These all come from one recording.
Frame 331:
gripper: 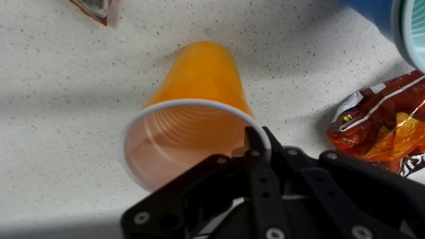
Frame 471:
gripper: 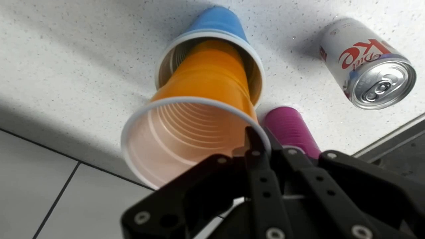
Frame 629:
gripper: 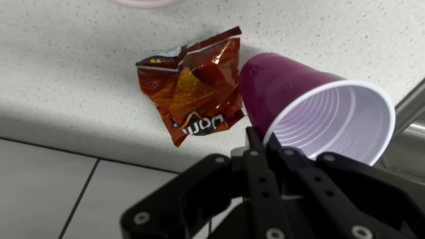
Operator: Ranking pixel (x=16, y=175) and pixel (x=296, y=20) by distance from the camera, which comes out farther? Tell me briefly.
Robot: For pixel (x=16, y=175) versus pixel (x=296, y=20), the deeper object is pixel (x=16, y=175).
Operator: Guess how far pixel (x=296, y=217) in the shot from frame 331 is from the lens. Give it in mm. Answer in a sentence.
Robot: From where the picture was taken, pixel (x=296, y=217) in the shot from frame 331 is about 86 millimetres away.
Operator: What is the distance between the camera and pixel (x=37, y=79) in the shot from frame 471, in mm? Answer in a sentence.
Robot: By my estimate, pixel (x=37, y=79) in the shot from frame 471 is 359 millimetres from the camera.
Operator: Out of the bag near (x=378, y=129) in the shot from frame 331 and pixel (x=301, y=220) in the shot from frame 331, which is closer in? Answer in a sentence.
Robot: Between the bag near (x=378, y=129) in the shot from frame 331 and pixel (x=301, y=220) in the shot from frame 331, the one that comes first in depth is pixel (x=301, y=220) in the shot from frame 331.
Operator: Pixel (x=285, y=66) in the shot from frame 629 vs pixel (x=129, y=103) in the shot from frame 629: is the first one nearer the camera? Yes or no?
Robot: Yes
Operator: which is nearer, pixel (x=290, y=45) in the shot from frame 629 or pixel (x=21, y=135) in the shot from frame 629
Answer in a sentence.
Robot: Of pixel (x=290, y=45) in the shot from frame 629 and pixel (x=21, y=135) in the shot from frame 629, the one in front from the camera's view is pixel (x=290, y=45) in the shot from frame 629.
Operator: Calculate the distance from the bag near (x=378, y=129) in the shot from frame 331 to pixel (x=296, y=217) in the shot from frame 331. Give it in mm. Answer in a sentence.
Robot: The direct distance between the bag near (x=378, y=129) in the shot from frame 331 and pixel (x=296, y=217) in the shot from frame 331 works out to 196 millimetres.
